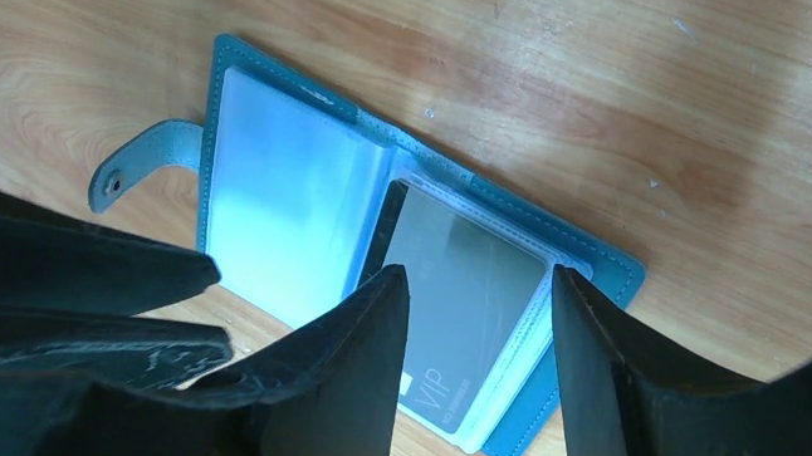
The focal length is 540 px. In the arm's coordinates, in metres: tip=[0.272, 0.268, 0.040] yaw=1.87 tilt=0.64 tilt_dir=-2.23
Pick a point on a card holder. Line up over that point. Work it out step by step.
Card holder: at (333, 200)
Where the gripper would land: (482, 255)
Offset right in the picture ≈ -0.052 m
Offset up in the picture ≈ 0.013 m
Picture right, in the arm's axes = (cos(yaw), sin(yaw)) = (cos(1.87), sin(1.87)) = (-0.295, 0.956)
Picture up, in the arm's axes = (-sin(yaw), cos(yaw)) = (-0.956, -0.295)
Move = offset right × picture right + offset up × picture up = -0.052 × (-0.295, 0.956) + 0.013 × (-0.956, -0.295) = (0.003, -0.054) m
Goal = tip + move = (0.272, 0.268) + (0.003, -0.054) = (0.275, 0.214) m
Distance to move = √(0.003² + (-0.054)²) = 0.054 m
Lined up before the move (within 0.02 m)? 0.054 ≥ 0.02, so no
